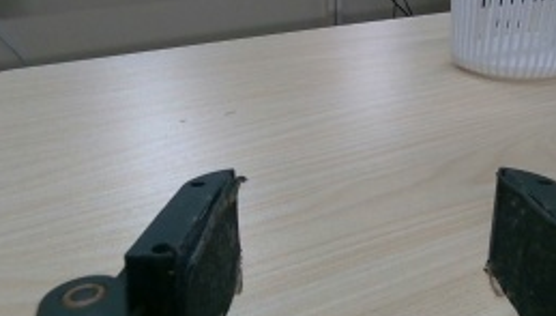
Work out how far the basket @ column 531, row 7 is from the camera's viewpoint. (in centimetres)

Its depth is about 34.1 cm.

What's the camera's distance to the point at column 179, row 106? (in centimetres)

I'd say 37.7 cm.

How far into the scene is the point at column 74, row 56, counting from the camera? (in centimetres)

Around 153.7 cm.

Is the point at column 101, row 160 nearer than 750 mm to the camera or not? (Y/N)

Y

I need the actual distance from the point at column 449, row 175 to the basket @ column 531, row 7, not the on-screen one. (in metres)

They're about 0.179 m apart.

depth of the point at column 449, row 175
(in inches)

It's about 10.2 in away.

